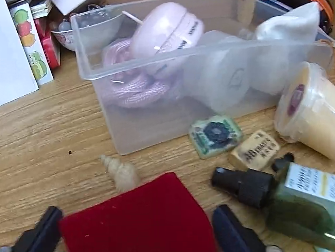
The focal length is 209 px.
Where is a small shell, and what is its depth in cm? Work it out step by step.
Location: (120, 170)
Endpoints: (108, 176), (133, 164)
Size in the image = sqrt((133 - 108)**2 + (176 - 164)**2) = 28 px
Real size ~ 1.9 cm
Distance from the camera = focal length * real size / size in the image = 209 * 1.9 / 28 = 14.2 cm
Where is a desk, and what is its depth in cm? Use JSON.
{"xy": [8, 143], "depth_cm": 17.9}
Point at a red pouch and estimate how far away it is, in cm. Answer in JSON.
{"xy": [138, 238], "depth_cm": 9.3}
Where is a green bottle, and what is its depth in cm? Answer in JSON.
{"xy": [308, 204], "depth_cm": 7.6}
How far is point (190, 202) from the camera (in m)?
0.10
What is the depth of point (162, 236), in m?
0.09
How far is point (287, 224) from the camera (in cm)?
9.0
